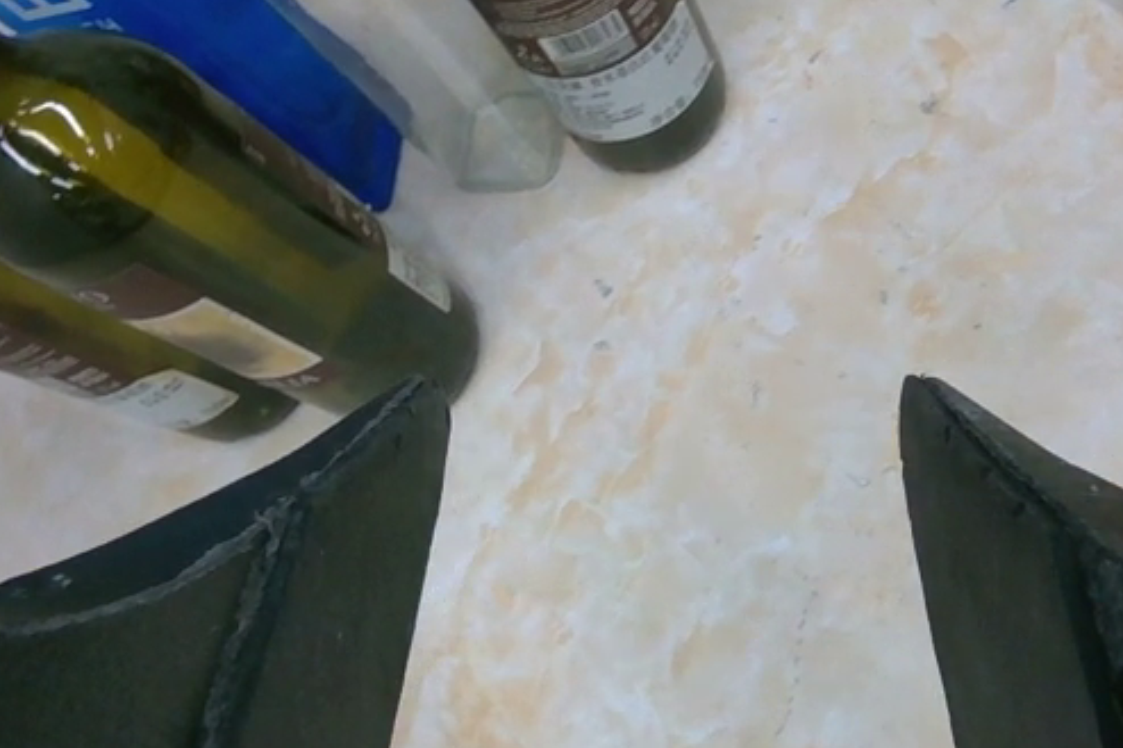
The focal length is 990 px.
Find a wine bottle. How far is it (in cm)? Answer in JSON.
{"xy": [110, 194], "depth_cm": 25.6}
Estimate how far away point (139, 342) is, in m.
0.352
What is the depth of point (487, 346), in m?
0.421
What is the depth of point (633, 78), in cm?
36.3
